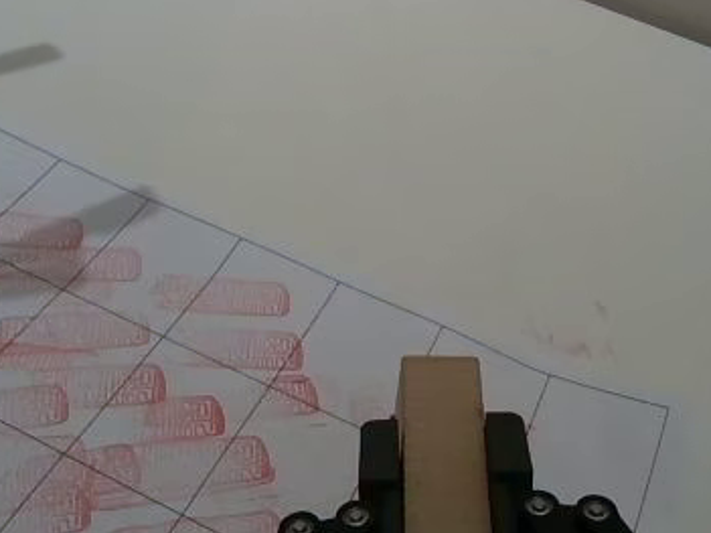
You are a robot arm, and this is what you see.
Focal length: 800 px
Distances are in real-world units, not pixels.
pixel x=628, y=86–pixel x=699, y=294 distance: 11 cm
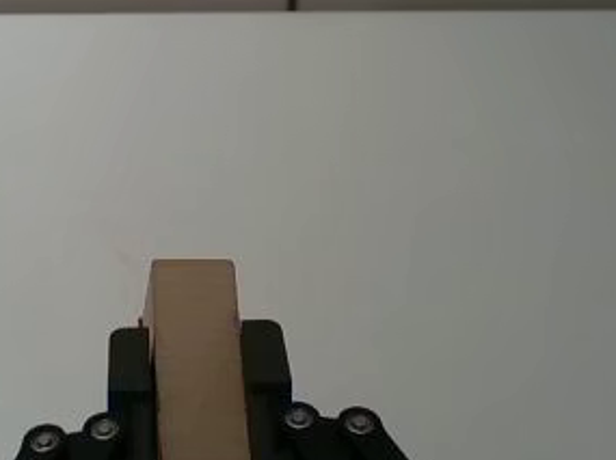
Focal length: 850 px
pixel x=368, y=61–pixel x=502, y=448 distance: 16 cm
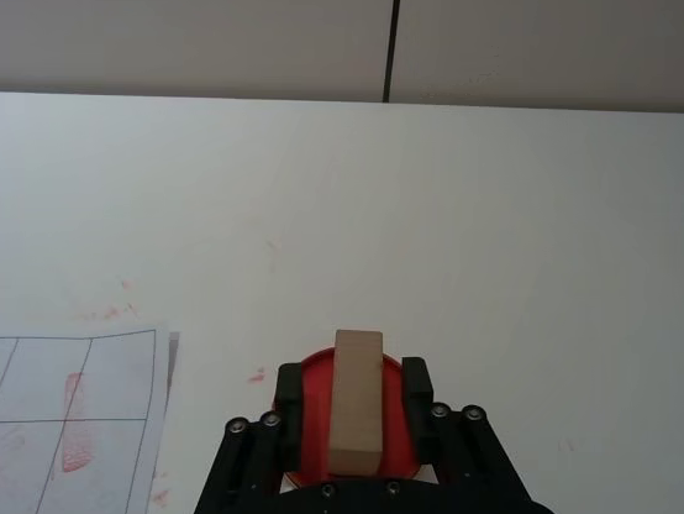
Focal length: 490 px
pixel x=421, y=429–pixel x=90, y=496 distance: 13 cm
